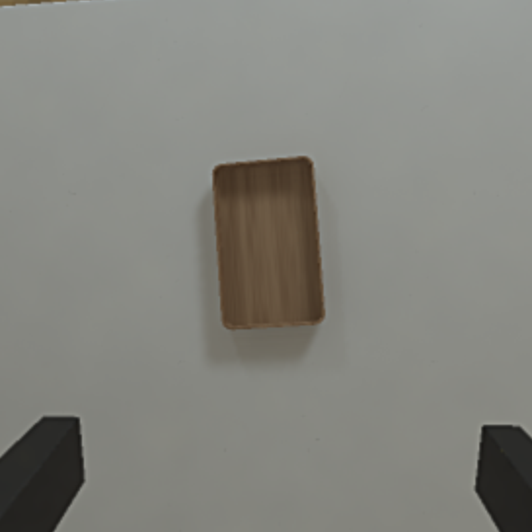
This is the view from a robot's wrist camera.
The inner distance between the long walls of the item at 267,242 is 7 cm.
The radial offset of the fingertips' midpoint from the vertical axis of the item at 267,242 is 7 cm.
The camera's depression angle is 84 deg.
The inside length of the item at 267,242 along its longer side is 12 cm.
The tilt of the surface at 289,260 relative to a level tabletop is 0 deg.
